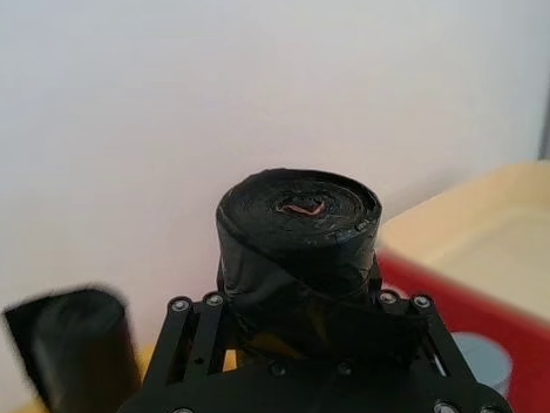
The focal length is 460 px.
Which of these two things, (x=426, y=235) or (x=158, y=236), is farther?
(x=426, y=235)

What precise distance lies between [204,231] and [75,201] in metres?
0.109

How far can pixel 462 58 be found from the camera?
0.541 metres

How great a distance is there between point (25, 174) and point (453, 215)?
432 mm

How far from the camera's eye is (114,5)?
296 millimetres

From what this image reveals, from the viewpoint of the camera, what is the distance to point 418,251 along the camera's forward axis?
49.3 centimetres

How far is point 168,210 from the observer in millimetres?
365

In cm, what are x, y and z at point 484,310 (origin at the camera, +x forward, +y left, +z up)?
(32.9, -15.4, -7.6)

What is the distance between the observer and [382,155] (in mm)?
508

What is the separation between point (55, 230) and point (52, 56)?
11.2 centimetres

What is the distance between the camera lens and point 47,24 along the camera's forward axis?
27.7 centimetres

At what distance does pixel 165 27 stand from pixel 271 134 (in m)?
0.125

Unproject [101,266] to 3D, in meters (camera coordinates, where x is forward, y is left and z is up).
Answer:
(0.343, 0.127, -0.044)

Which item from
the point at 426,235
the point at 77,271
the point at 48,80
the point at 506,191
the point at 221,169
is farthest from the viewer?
the point at 506,191

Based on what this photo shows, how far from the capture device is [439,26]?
49.3 centimetres

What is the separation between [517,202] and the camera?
2.060ft

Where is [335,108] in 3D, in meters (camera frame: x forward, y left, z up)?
(0.441, -0.059, 0.093)

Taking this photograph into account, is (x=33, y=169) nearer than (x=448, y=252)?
Yes

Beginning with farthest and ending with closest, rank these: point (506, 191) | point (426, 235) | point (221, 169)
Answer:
point (506, 191), point (426, 235), point (221, 169)

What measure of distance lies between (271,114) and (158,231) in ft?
0.445

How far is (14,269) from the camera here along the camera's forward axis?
307 millimetres

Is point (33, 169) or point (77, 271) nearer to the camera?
point (33, 169)

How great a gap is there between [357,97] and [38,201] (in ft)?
0.972
